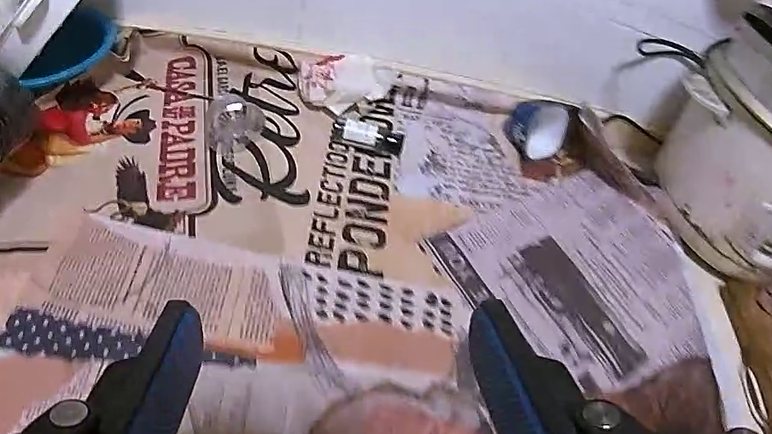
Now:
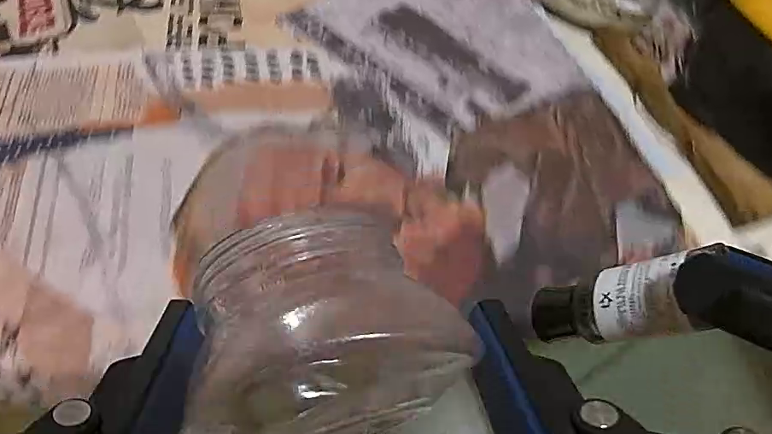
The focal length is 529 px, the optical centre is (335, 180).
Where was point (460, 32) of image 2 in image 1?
[596, 278]
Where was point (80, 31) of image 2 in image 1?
[220, 213]
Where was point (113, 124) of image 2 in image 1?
[238, 348]
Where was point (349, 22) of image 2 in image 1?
[491, 256]
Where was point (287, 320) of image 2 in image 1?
out of view
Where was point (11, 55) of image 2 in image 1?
[146, 222]
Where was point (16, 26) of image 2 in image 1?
[154, 185]
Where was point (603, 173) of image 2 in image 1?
out of view
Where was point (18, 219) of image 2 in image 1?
hidden
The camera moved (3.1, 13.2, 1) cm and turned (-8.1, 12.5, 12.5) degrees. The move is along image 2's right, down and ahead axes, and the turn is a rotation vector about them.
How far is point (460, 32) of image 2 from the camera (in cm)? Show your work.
Same point in image 1: (596, 278)
Lens distortion: too large to triangulate
Depth by eye ≈ 51.4 cm
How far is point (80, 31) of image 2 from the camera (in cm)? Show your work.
Same point in image 1: (220, 213)
Lens distortion: too large to triangulate
Depth by eye ≈ 42.1 cm
